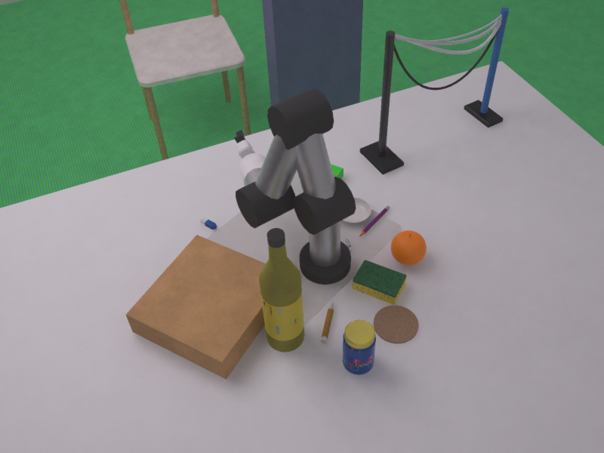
Prompt: Tell me the distance from the viewpoint to the jar at (359, 346). (Unit: cm) Format: JSON
Response: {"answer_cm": 115}

Prompt: Distance from the bottle at (281, 296) to point (232, 41) (cm)? Format: JSON
Response: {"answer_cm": 183}

Prompt: Would you say the box at (204, 306) lies more than 95 centimeters from where the camera is? Format: JSON
Response: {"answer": true}

Prompt: how far is the sponge at (379, 281) from the box at (204, 306) in real life
(Unit: cm) Format: JSON
Response: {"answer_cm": 36}

